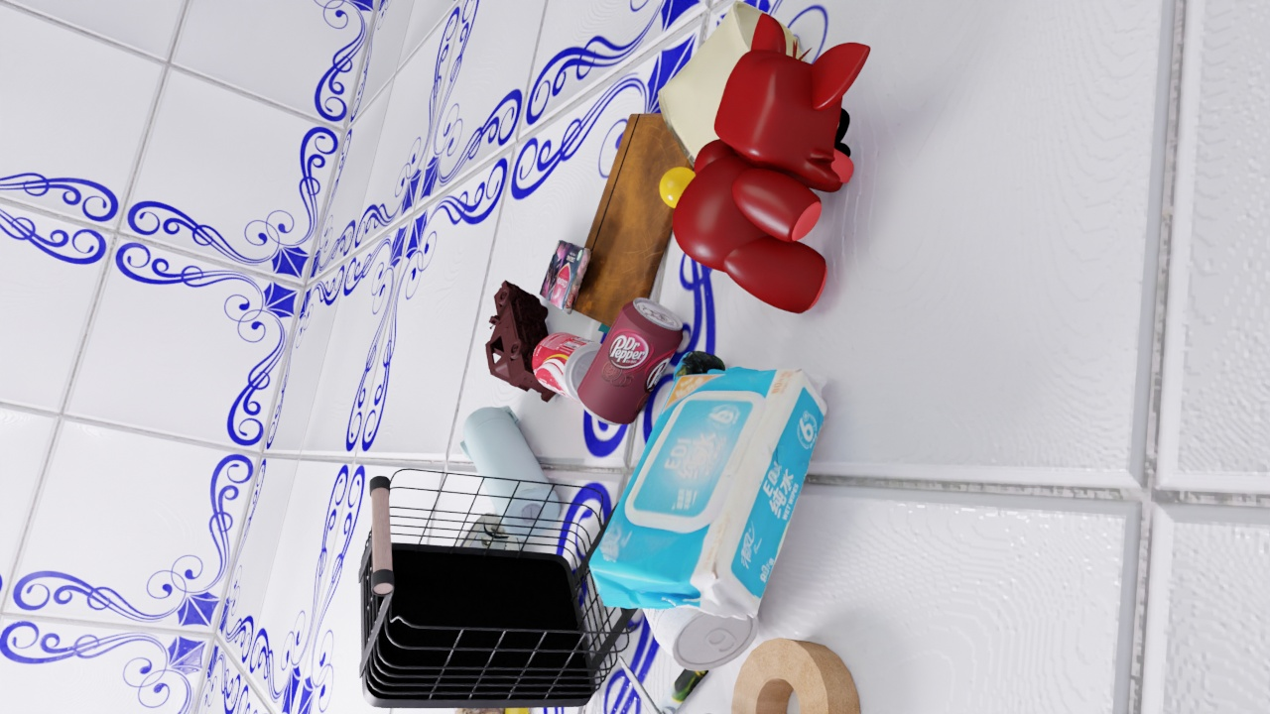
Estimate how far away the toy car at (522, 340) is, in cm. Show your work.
Edges: (511, 283), (522, 390)
Actual size parallel to the image plane ≈ 12.8 cm
Size in pixels = √((522 - 511)² + (390 - 283)²) = 108 px
Focal length ≈ 910 px
Distance from the camera = focal length × actual size / size in pixels = 910 × 12.8 / 108 = 107.9 cm
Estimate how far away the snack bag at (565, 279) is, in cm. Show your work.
Edges: (576, 245), (555, 307)
Actual size parallel to the image plane ≈ 7.6 cm
Size in pixels = √((576 - 555)² + (307 - 245)²) = 65 px
Distance from the camera = focal length × actual size / size in pixels = 910 × 7.6 / 65 = 106.4 cm
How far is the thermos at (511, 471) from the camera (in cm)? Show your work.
Edges: (478, 408), (541, 534)
Actual size parallel to the image plane ≈ 16.1 cm
Size in pixels = √((541 - 478)² + (534 - 408)²) = 141 px
Distance from the camera = focal length × actual size / size in pixels = 910 × 16.1 / 141 = 103.9 cm
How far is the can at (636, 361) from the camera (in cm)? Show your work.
Edges: (663, 307), (597, 417)
Actual size parallel to the image plane ≈ 12.2 cm
Size in pixels = √((663 - 597)² + (417 - 307)²) = 128 px
Distance from the camera = focal length × actual size / size in pixels = 910 × 12.2 / 128 = 86.7 cm
